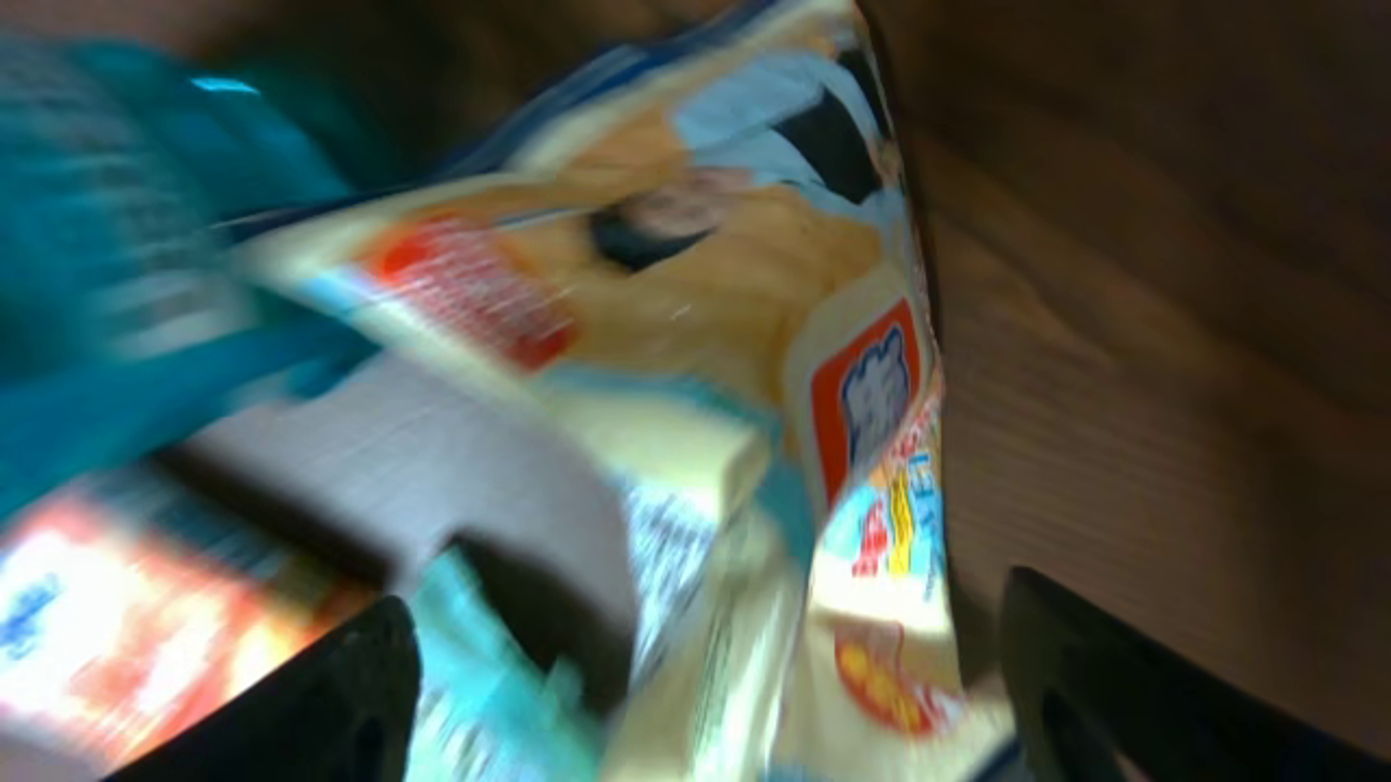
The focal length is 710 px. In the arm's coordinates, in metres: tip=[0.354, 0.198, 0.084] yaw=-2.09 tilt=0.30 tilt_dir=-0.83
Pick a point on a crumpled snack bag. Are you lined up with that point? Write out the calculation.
Crumpled snack bag: at (718, 326)
Going straight down, the gripper lands at: (657, 469)
Error right in the image: about 0.006 m
Error up in the image: about 0.042 m
Image right, in the arm's axes = (cos(yaw), sin(yaw)) = (cos(-2.09), sin(-2.09)) = (-0.496, -0.868)
Image up, in the arm's axes = (-sin(yaw), cos(yaw)) = (0.868, -0.496)
Move = error right * image right + error up * image up = 0.006 * (-0.496, -0.868) + 0.042 * (0.868, -0.496) = (0.033, -0.026) m
New position = tip + move = (0.354, 0.198) + (0.033, -0.026) = (0.387, 0.172) m
Length of the move = sqrt(0.033^2 + (-0.026)^2) = 0.042 m
Lined up (within 0.02 m)? 0.042 >= 0.02, so no
